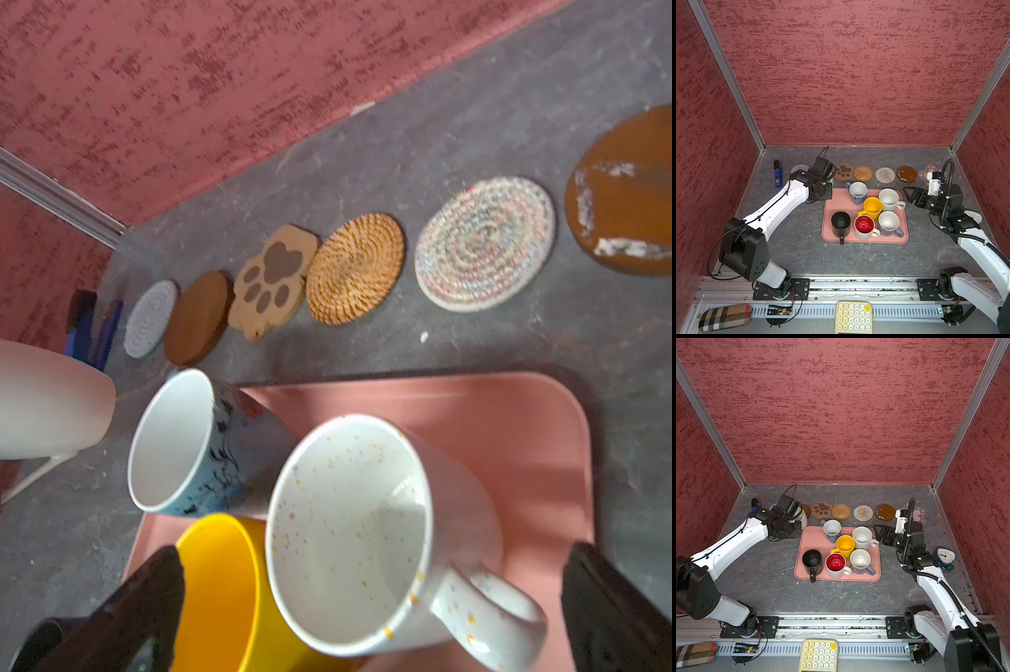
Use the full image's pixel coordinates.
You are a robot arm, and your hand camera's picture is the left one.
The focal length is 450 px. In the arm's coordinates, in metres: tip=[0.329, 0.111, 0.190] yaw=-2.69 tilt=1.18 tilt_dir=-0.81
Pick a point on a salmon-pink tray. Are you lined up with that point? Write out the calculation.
Salmon-pink tray: pixel (498, 406)
Spot straight below the gripper: (515, 603)
Error right in the image ≈ -0.019 m
Error up in the image ≈ 0.103 m
Image right, in the arm's axes = (cos(yaw), sin(yaw)) = (cos(-2.69), sin(-2.69)) = (-0.900, -0.436)
Image up, in the arm's axes = (-sin(yaw), cos(yaw)) = (0.436, -0.900)
Move = error right · image right + error up · image up = -0.019 · (-0.900, -0.436) + 0.103 · (0.436, -0.900) = (0.062, -0.084) m
Target = tip + move = (0.329, 0.111) + (0.062, -0.084) = (0.391, 0.027) m
Length of the move = √(0.062² + (-0.084)²) = 0.104 m
Lined up (within 0.02 m)? 0.104 ≥ 0.02, so no
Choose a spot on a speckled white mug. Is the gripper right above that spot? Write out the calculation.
Speckled white mug: pixel (356, 533)
Spot straight below the gripper: (515, 603)
Error right in the image ≈ -0.106 m
Error up in the image ≈ 0.040 m
Image right, in the arm's axes = (cos(yaw), sin(yaw)) = (cos(-2.69), sin(-2.69)) = (-0.900, -0.436)
Image up, in the arm's axes = (-sin(yaw), cos(yaw)) = (0.436, -0.900)
Move = error right · image right + error up · image up = -0.106 · (-0.900, -0.436) + 0.040 · (0.436, -0.900) = (0.113, 0.010) m
Target = tip + move = (0.329, 0.111) + (0.113, 0.010) = (0.442, 0.121) m
Length of the move = √(0.113² + 0.010²) = 0.113 m
Lined up (within 0.02 m)? 0.113 ≥ 0.02, so no
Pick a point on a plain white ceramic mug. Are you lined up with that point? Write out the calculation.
Plain white ceramic mug: pixel (19, 400)
Spot straight below the gripper: (515, 603)
Error right in the image ≈ -0.309 m
Error up in the image ≈ 0.128 m
Image right, in the arm's axes = (cos(yaw), sin(yaw)) = (cos(-2.69), sin(-2.69)) = (-0.900, -0.436)
Image up, in the arm's axes = (-sin(yaw), cos(yaw)) = (0.436, -0.900)
Move = error right · image right + error up · image up = -0.309 · (-0.900, -0.436) + 0.128 · (0.436, -0.900) = (0.334, 0.020) m
Target = tip + move = (0.329, 0.111) + (0.334, 0.020) = (0.663, 0.131) m
Length of the move = √(0.334² + 0.020²) = 0.335 m
Lined up (within 0.02 m)? 0.335 ≥ 0.02, so no
